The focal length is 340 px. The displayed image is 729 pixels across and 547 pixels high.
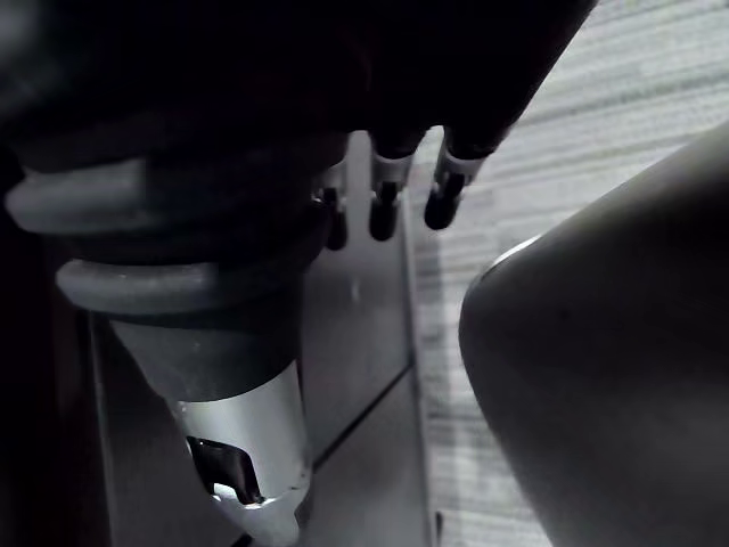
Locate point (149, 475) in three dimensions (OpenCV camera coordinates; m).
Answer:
(-0.054, 0.050, 0.092)

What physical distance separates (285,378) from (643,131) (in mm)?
629

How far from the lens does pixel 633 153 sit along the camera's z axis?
1.585ft

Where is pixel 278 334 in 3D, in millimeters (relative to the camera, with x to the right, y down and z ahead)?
(-14, 9, 64)

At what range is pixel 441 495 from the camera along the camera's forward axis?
1.970 feet

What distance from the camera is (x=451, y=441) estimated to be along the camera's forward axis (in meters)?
0.594

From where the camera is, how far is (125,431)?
91 millimetres

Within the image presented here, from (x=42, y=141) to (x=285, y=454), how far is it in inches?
2.55

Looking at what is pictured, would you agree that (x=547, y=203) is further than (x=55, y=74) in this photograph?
Yes

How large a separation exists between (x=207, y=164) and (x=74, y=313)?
0.047 m

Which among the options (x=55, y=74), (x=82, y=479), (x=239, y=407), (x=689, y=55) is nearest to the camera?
(x=55, y=74)

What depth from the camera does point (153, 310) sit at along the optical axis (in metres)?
0.049

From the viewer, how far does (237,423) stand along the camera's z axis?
62 mm

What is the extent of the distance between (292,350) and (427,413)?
59.5 centimetres

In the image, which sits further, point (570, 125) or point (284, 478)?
point (570, 125)

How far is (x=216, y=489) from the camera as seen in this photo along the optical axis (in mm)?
64

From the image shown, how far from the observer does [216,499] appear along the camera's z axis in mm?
66

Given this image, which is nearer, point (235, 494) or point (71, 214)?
point (71, 214)

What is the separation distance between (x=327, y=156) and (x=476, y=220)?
55.2cm

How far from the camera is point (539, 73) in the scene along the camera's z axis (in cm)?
8.2

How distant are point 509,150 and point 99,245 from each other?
608mm

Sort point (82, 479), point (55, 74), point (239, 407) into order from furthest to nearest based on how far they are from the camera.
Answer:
point (82, 479) → point (239, 407) → point (55, 74)

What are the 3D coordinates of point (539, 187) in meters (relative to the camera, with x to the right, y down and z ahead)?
(0.283, -0.153, 0.530)
